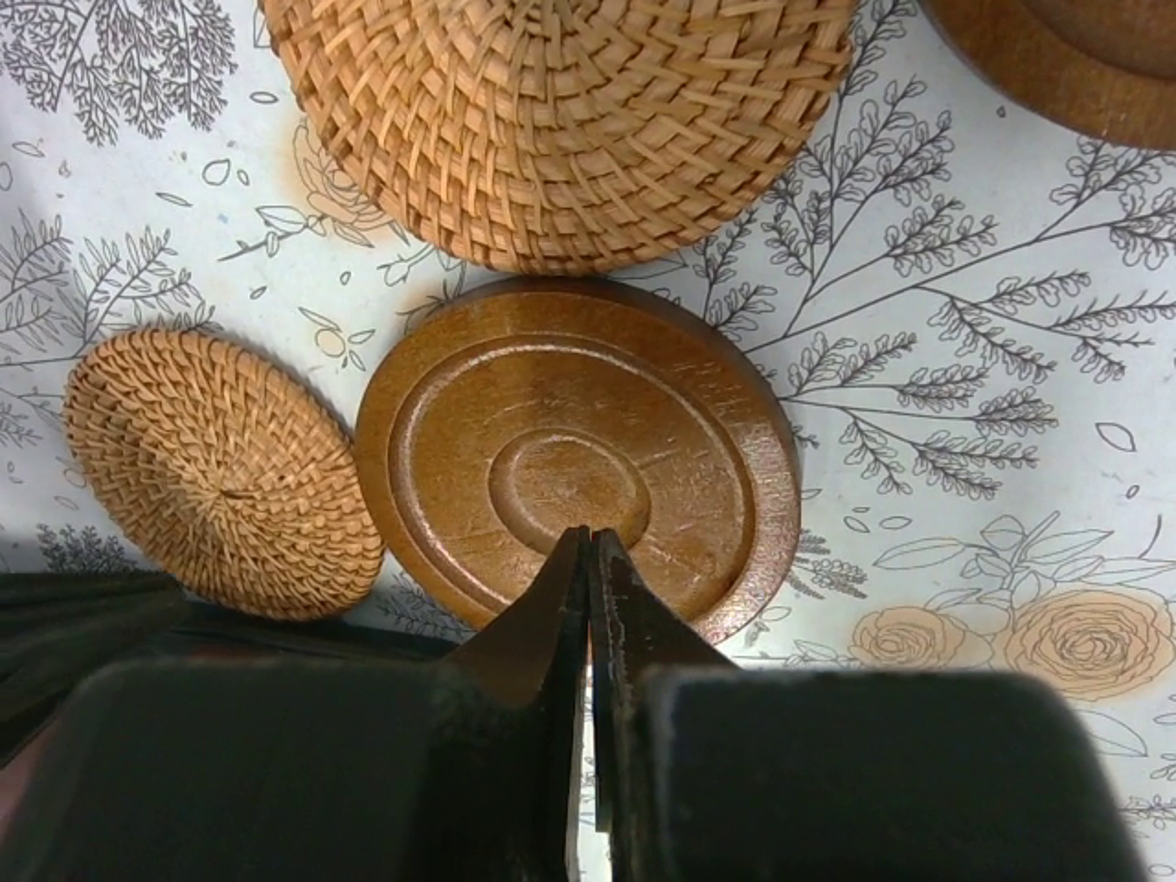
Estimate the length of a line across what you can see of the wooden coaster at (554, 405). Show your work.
Real size ≈ 10.4 cm
Edges: (356, 442), (796, 469)
Size in the image = √((796 − 356)² + (469 − 442)²) = 441 px
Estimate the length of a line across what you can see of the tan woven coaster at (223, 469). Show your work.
Real size ≈ 9.7 cm
Edges: (100, 347), (355, 602)
Size in the image = √((355 − 100)² + (602 − 347)²) = 361 px
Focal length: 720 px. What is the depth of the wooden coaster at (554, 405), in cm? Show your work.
Distance from the camera = focal length × real size / size in the image = 720 × 10.4 / 441 = 17.0 cm
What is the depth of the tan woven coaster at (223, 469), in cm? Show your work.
Distance from the camera = focal length × real size / size in the image = 720 × 9.7 / 361 = 19.3 cm
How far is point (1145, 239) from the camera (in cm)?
12.6
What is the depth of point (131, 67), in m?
0.150
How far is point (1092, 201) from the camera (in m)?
0.124
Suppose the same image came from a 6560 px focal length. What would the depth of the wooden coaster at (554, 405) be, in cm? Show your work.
Distance from the camera = focal length × real size / size in the image = 6560 × 10.4 / 441 = 154.7 cm
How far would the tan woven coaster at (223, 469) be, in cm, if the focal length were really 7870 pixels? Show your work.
Distance from the camera = focal length × real size / size in the image = 7870 × 9.7 / 361 = 211.5 cm
